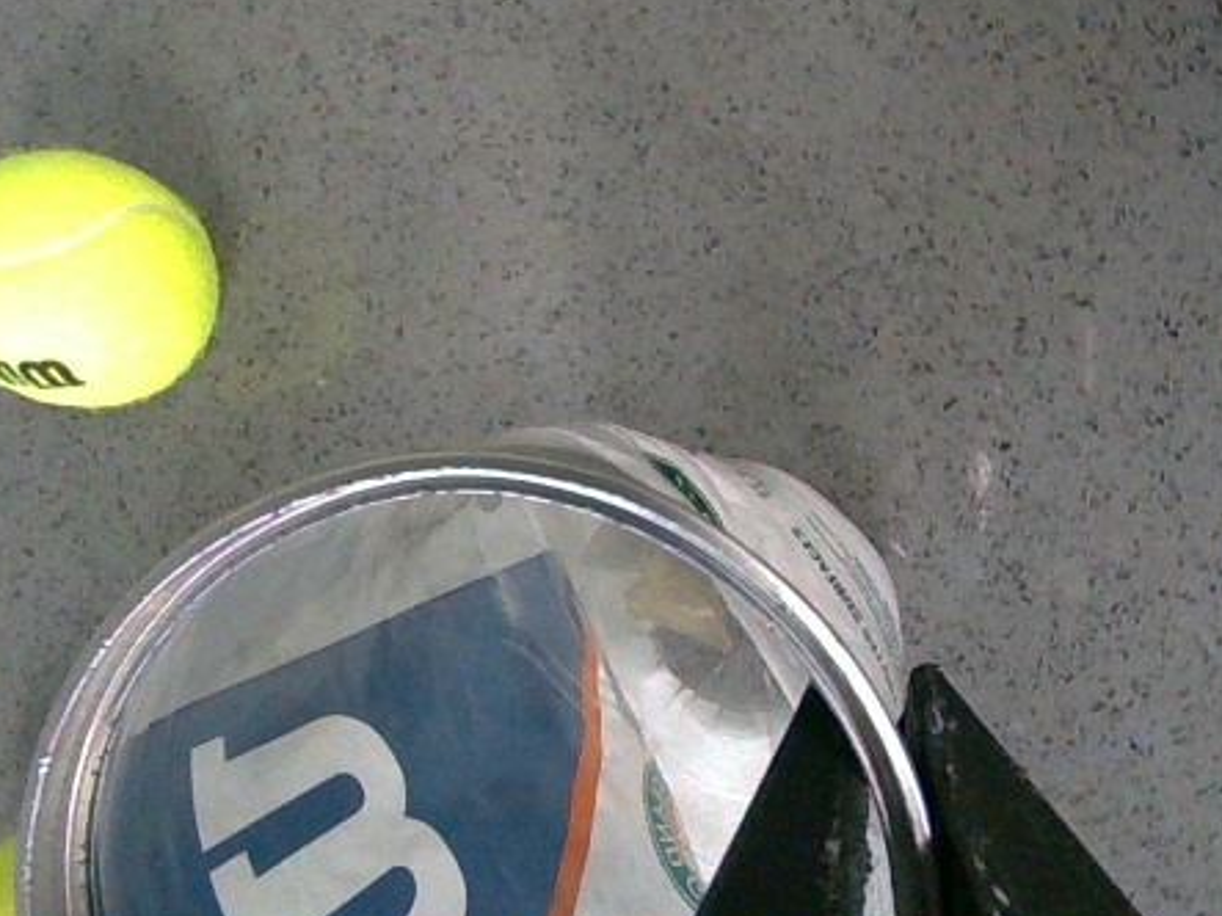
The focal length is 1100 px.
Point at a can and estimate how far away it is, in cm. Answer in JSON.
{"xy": [395, 779], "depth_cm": 11.7}
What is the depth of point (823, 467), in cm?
28.5
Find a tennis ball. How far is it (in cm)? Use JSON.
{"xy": [70, 282], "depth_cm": 27.0}
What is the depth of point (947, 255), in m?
0.273
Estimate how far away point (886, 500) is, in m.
0.282
